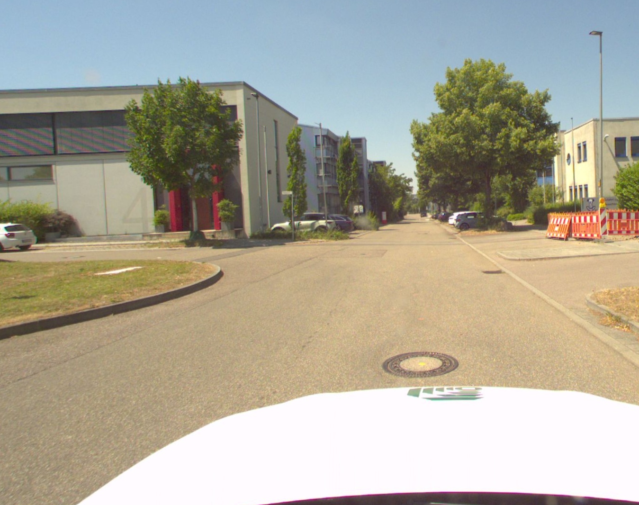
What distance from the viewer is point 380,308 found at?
7.70 meters

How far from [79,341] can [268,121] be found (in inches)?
1162

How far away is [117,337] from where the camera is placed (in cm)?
695

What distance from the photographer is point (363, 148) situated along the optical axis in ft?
209

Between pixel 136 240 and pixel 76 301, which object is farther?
pixel 136 240

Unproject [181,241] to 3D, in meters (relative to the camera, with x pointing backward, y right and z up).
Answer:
(-26.89, -6.77, 0.64)

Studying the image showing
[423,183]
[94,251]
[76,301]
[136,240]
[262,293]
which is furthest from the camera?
[423,183]

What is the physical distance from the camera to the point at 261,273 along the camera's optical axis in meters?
13.3

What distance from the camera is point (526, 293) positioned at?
8.03m

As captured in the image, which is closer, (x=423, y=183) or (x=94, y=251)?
(x=94, y=251)

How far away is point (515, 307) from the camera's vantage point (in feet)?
22.8

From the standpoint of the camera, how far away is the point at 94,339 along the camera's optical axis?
689 centimetres

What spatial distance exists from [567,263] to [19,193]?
33.3m

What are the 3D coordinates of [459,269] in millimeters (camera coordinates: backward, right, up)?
(-12089, 3830, -490)

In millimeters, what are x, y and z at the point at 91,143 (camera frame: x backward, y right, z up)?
(-32532, -13402, 6783)

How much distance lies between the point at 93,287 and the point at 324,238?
17.9 meters

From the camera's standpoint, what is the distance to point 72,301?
351 inches

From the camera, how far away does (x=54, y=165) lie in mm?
33072

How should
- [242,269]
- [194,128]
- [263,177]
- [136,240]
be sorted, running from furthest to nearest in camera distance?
1. [263,177]
2. [136,240]
3. [194,128]
4. [242,269]

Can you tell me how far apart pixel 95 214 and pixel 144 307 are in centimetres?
2627

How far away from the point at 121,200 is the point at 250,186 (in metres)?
7.82

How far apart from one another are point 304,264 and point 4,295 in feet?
24.0

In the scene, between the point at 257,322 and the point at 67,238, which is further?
the point at 67,238
